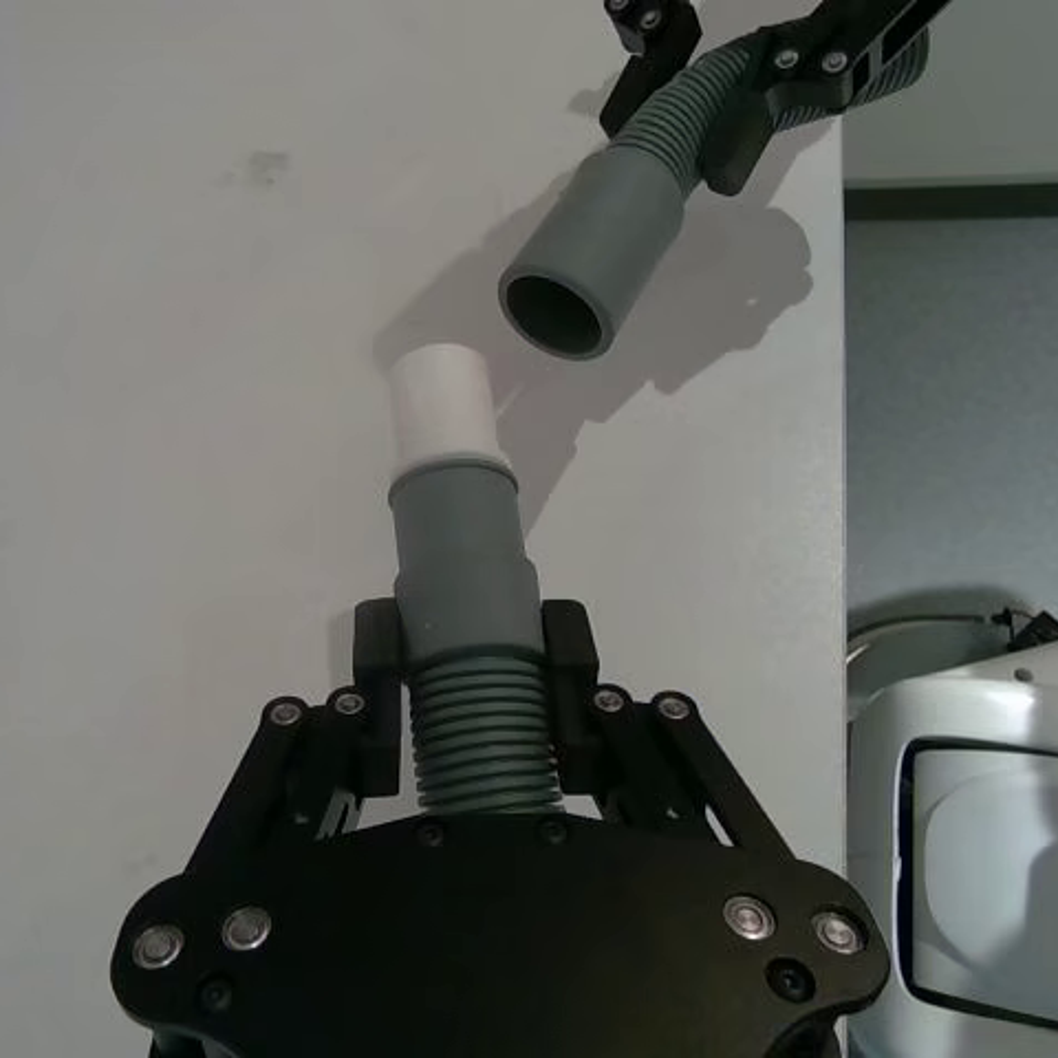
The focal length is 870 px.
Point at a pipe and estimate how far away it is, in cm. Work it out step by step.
Position in the image: (543, 303)
Edge pixels: (590, 159), (682, 214)
Apparent span = √((682 - 590)² + (214 - 159)²) = 107 px
Actual span ≈ 2.4 cm
Distance = focal length × actual span / apparent span = 870 × 2.4 / 107 = 19.5 cm
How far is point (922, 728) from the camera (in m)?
0.489
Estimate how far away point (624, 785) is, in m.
0.126
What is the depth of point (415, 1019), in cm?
8.9
